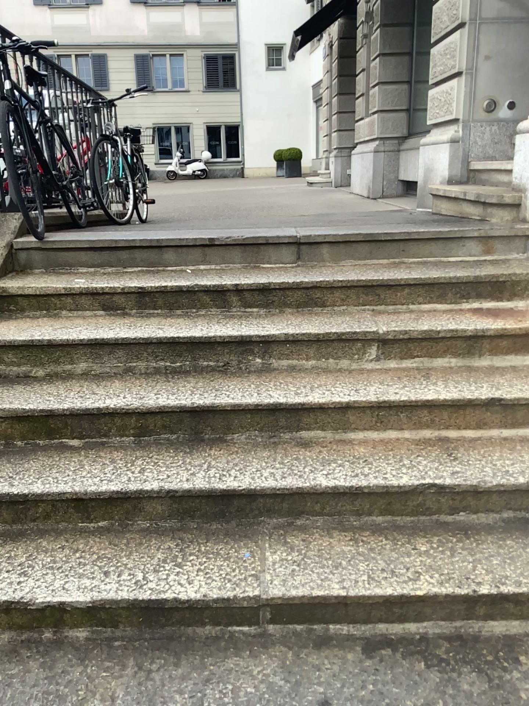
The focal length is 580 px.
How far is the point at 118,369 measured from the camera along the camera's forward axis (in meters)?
2.56

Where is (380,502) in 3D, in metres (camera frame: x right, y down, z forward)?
(0.42, 0.56, 2.10)

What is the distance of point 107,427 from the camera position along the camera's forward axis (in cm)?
239

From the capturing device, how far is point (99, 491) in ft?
6.90

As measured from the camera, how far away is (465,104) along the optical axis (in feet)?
14.1

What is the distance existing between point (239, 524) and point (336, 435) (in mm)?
518

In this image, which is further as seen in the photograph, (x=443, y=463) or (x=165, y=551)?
(x=443, y=463)

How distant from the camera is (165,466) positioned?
218 cm

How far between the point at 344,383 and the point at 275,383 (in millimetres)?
284

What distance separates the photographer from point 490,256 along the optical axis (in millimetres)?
2977

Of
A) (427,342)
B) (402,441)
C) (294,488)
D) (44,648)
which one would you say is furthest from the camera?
(427,342)

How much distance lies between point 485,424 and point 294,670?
1158 millimetres

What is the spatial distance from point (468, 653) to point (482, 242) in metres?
2.08

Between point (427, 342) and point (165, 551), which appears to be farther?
point (427, 342)

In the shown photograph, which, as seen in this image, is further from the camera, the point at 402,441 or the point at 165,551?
the point at 402,441

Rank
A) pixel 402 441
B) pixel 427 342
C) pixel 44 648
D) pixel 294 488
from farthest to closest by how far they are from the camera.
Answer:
1. pixel 427 342
2. pixel 402 441
3. pixel 294 488
4. pixel 44 648

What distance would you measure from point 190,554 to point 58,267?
1.86m

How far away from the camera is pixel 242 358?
262 centimetres

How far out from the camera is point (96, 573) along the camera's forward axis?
1859 millimetres

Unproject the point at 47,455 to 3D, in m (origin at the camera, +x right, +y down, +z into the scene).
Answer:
(-0.84, 0.42, 2.26)

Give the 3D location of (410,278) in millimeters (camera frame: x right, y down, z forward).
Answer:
(733, -332, 2914)

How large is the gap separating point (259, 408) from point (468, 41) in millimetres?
3428

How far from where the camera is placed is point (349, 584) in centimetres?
178
